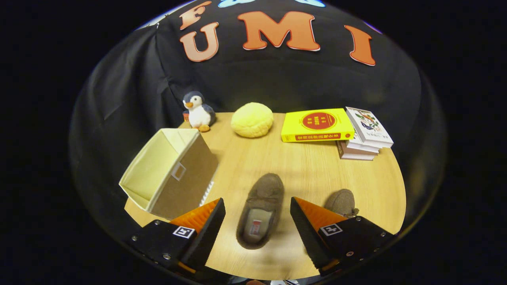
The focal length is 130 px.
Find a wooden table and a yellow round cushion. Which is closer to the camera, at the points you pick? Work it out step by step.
Wooden table: at (301, 166), depth ≈ 39.3 cm
Yellow round cushion: at (252, 119), depth ≈ 45.0 cm
Compare the depths: 39.3 < 45.0
Closer: wooden table
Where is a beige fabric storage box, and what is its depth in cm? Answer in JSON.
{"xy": [170, 174], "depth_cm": 22.3}
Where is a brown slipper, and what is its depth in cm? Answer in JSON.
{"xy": [262, 211], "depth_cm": 22.8}
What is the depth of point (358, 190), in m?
0.289
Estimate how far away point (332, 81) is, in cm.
45.9
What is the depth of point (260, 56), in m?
0.471
